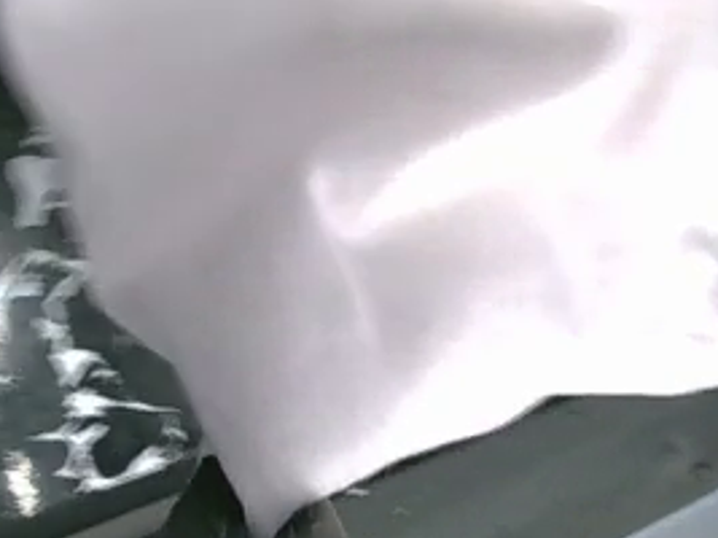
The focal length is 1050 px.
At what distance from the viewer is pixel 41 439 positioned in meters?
0.212

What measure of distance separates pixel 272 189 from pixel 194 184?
0.012 m

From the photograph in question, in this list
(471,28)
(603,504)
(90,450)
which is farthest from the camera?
(603,504)

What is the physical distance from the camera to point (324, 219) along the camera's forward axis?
0.530 feet

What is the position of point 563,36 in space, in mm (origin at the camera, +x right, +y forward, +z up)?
(35, 188, 40)

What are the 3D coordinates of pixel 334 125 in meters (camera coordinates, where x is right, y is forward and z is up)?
(-0.004, 0.164, 0.022)

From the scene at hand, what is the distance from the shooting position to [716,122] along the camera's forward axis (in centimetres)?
22.9

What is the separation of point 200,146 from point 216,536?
2.85 inches

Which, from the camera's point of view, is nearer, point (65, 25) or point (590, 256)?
point (65, 25)

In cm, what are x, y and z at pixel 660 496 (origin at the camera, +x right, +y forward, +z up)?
(12.1, 42.6, -9.2)

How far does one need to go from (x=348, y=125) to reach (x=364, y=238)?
0.058 ft

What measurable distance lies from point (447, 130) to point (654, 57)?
57mm

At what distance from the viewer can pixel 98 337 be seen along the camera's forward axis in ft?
0.661

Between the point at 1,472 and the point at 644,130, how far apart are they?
0.149m

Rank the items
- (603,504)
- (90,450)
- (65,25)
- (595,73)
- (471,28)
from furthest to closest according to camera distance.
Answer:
(603,504), (90,450), (595,73), (471,28), (65,25)

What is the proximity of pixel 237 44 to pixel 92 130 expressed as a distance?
0.025 meters

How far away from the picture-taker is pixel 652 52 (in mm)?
209

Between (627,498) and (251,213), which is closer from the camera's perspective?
(251,213)

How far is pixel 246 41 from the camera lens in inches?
6.27

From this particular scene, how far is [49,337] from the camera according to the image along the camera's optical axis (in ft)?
0.638

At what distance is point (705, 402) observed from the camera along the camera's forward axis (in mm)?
386

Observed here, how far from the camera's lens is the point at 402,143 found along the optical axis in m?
0.170

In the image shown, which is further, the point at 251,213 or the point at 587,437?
the point at 587,437
